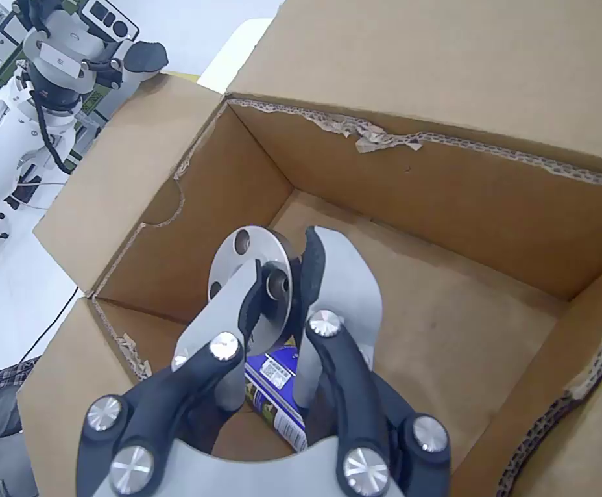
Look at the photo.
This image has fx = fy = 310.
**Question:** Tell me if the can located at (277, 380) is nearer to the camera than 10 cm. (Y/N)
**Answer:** N.

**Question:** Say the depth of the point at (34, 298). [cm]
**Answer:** About 165.1 cm.

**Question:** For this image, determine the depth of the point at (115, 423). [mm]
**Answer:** About 63 mm.

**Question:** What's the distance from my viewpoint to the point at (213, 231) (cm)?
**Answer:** About 32.1 cm.

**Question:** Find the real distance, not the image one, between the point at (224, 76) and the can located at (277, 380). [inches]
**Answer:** About 22.3 in.

